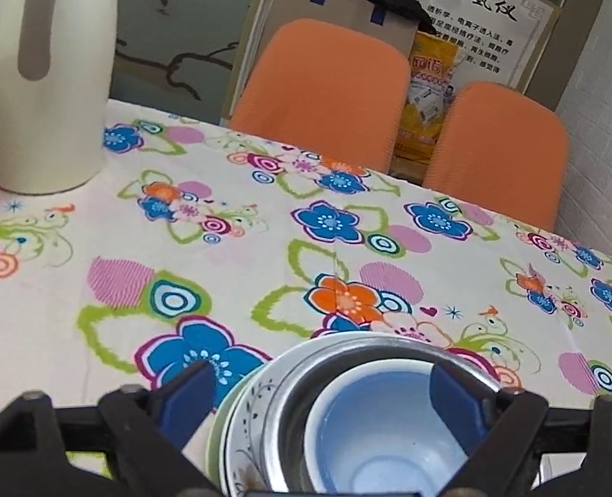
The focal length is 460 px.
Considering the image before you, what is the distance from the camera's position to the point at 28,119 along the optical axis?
1.079 ft

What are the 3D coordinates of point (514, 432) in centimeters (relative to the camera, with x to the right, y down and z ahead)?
(4.1, 3.6, 7.7)

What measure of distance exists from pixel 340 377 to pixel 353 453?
4.7cm

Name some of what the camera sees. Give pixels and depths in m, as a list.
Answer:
- cream thermos jug (57, 65): 0.314 m
- floral tablecloth (258, 253): 0.401 m
- blue bowl (381, 437): 0.231 m
- steel bowl (301, 400): 0.206 m

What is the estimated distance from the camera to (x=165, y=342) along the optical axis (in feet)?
0.944

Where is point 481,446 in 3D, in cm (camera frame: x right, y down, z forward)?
(3.2, 3.7, 7.4)

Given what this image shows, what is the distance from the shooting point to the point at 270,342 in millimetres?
318

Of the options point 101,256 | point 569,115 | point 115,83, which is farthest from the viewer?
point 115,83

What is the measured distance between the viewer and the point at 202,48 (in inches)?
58.19

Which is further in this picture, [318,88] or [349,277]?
[318,88]

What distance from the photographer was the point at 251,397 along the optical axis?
8.98 inches

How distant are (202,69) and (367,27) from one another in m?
0.637

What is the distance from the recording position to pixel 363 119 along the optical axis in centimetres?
99.2

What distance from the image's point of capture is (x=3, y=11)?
11.00 inches

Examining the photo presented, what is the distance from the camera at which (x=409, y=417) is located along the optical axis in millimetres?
233

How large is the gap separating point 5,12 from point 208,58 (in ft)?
4.309

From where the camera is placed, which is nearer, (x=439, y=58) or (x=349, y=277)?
(x=349, y=277)

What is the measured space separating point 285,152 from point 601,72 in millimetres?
1182
